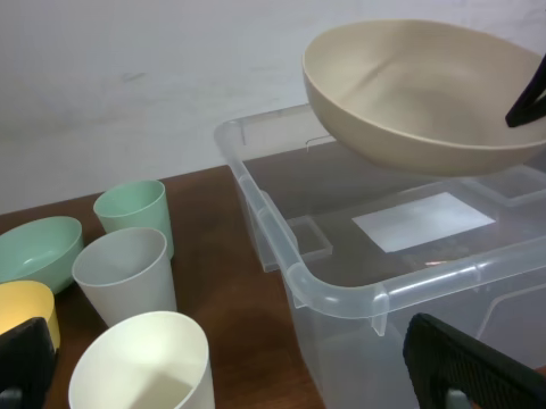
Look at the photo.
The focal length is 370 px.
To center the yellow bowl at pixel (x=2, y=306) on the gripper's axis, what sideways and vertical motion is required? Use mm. Move the gripper 214 millimetres left and 161 millimetres down.
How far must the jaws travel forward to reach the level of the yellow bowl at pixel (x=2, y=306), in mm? 192 millimetres ahead.
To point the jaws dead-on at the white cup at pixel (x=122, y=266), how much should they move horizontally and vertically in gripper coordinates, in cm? The in-plane displacement from the gripper axis to the white cup at pixel (x=122, y=266) amounts to 10.0 centimetres left and 12.3 centimetres down.
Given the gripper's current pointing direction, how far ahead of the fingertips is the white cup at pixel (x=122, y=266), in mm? Roughly 203 millimetres ahead of the tips.
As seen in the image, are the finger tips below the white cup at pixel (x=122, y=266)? Yes.
